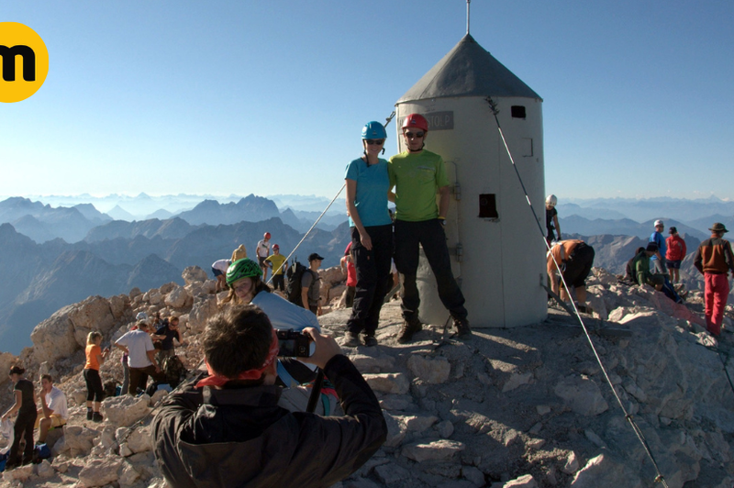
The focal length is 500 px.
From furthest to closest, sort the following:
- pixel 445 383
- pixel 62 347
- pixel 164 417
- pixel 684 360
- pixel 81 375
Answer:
pixel 62 347, pixel 81 375, pixel 684 360, pixel 445 383, pixel 164 417

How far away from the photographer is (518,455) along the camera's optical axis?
4227 mm

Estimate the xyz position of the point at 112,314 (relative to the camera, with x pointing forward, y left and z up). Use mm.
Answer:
(15617, 7951, -2192)

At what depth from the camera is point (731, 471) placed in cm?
497

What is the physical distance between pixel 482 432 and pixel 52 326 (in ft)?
49.1

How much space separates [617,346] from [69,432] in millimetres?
6701

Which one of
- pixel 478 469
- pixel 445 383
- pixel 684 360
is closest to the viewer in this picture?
pixel 478 469

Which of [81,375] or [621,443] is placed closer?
[621,443]

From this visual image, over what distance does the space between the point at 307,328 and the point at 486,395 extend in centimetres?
296

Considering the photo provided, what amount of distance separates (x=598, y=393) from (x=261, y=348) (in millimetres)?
3889

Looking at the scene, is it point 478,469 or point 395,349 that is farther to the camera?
point 395,349

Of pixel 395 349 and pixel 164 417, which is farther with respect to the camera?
pixel 395 349

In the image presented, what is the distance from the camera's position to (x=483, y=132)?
18.6 feet

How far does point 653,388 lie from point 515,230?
7.21 ft

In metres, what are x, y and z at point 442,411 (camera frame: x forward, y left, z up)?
(4.69, -0.71, -1.57)

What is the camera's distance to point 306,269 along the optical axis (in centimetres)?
900

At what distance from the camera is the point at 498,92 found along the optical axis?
5680mm

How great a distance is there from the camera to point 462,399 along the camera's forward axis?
479 cm

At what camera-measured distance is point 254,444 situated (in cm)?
192

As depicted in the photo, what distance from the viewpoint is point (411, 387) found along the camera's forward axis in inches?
195

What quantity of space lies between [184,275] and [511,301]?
42.1ft

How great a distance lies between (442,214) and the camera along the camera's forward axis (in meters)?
5.45

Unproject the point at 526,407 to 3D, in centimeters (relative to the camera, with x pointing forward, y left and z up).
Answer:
(464, -148, -152)
